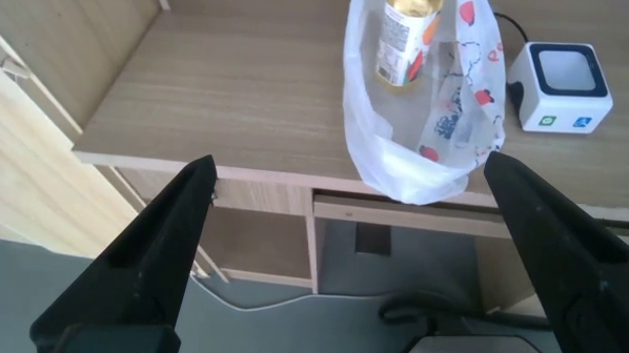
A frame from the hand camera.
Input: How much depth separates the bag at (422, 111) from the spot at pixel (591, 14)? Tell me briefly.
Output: About 13.9 centimeters further away.
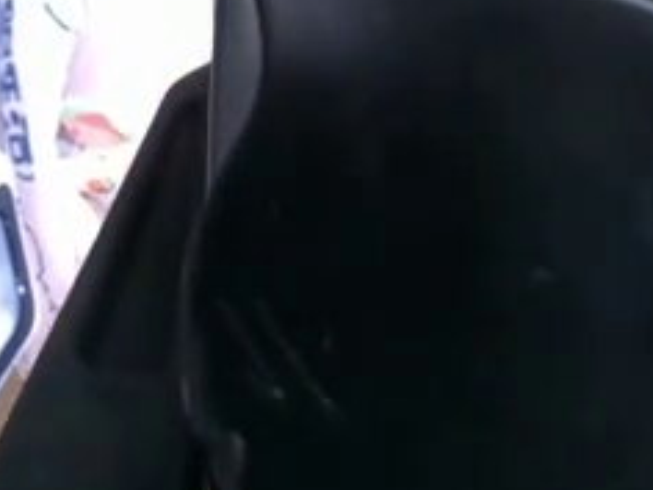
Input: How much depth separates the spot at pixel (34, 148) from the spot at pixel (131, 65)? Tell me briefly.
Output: About 16.0 centimeters further away.
